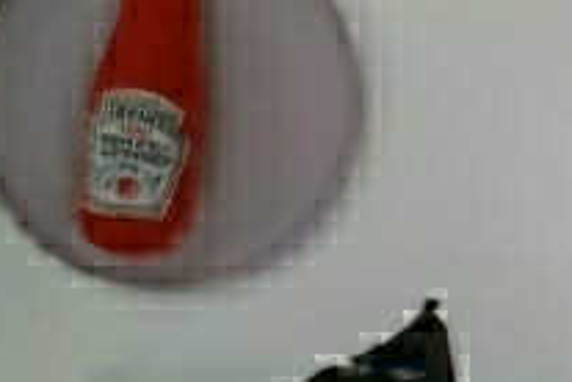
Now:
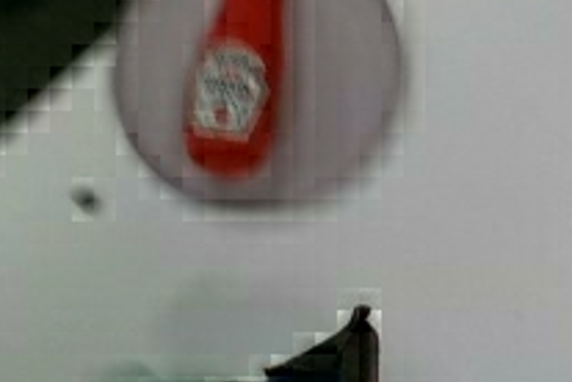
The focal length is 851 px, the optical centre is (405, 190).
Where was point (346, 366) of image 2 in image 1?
on the gripper
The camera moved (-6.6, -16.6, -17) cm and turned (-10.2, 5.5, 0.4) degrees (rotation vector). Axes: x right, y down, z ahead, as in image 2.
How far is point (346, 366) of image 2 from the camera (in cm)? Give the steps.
Same point in image 1: it moves with the camera, so can't triangulate
Depth ≈ 13.7 cm
